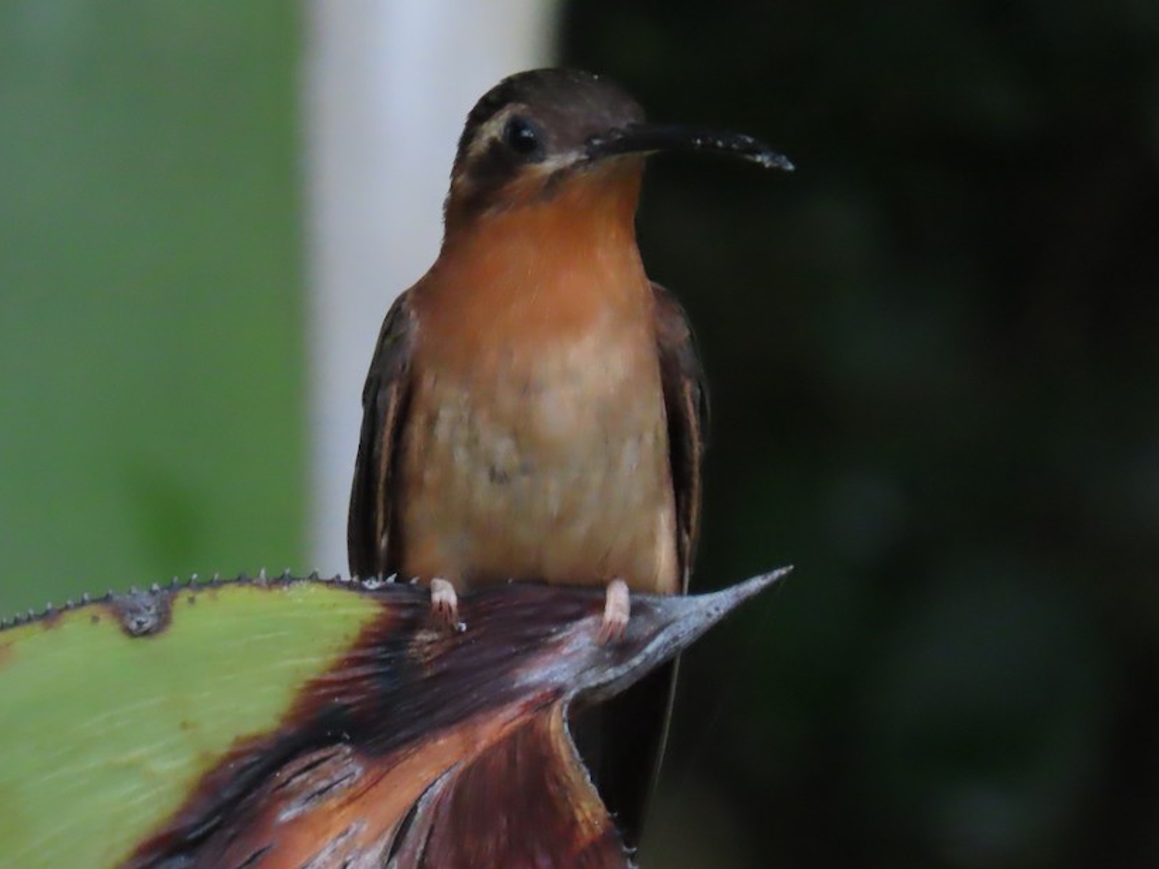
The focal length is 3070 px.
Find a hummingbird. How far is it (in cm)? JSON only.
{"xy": [544, 387], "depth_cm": 35.4}
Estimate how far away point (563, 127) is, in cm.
31.4
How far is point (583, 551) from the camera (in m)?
0.365
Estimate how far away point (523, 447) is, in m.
0.361
